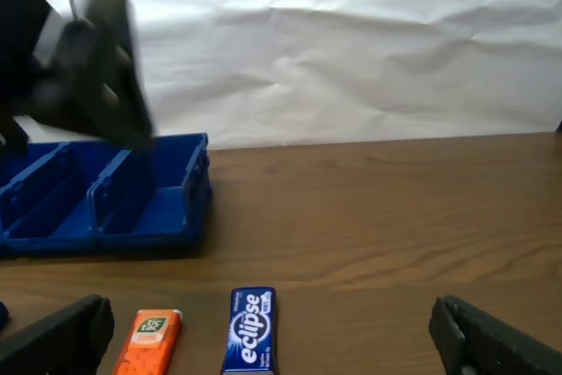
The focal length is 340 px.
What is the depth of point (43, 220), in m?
0.404
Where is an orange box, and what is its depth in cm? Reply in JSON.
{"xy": [145, 358], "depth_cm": 25.2}
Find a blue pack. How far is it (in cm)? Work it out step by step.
Pixel: (251, 338)
Endpoints: (229, 330), (274, 330)
Apparent size = 274 - 229 = 45 px
Physical size ≈ 3.5 cm
Depth = focal length * physical size / apparent size = 340 * 3.5 / 45 = 26.4 cm
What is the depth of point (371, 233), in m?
0.396
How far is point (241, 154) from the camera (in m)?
0.607
